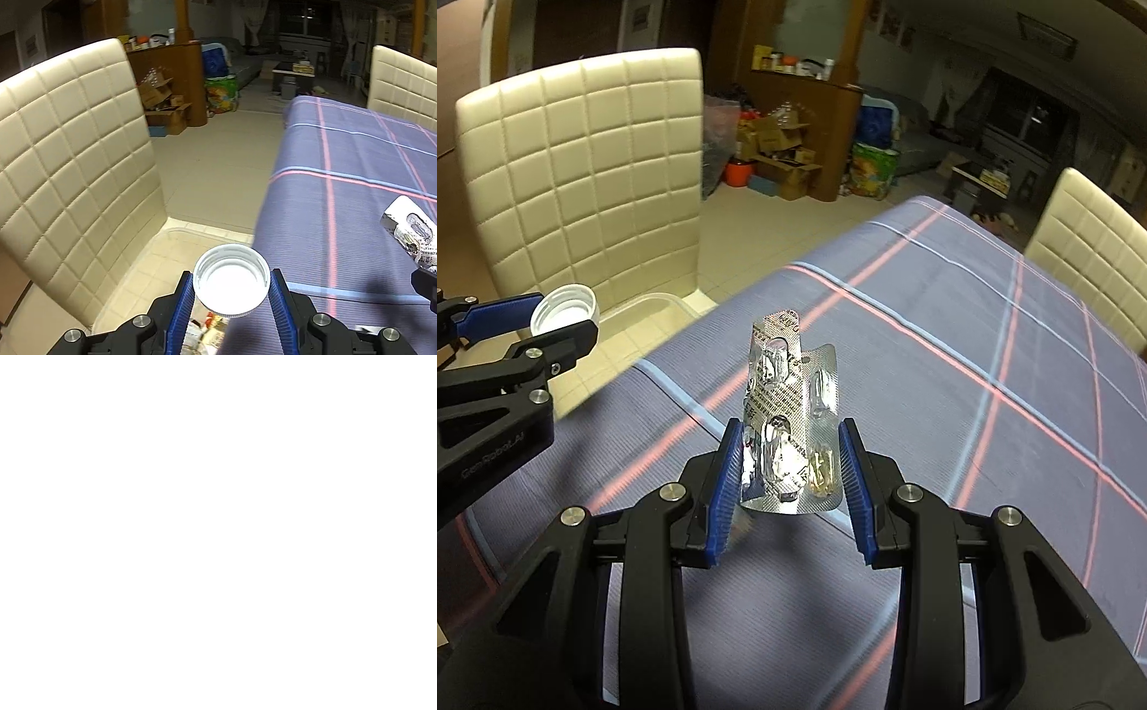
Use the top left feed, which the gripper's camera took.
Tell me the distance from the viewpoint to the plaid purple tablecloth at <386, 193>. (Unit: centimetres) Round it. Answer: Approx. 25 centimetres.
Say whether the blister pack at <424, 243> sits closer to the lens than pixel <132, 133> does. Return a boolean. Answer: True
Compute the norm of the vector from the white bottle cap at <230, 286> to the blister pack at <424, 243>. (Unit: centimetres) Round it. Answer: Approx. 12 centimetres.
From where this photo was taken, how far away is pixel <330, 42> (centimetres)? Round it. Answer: Approx. 474 centimetres.
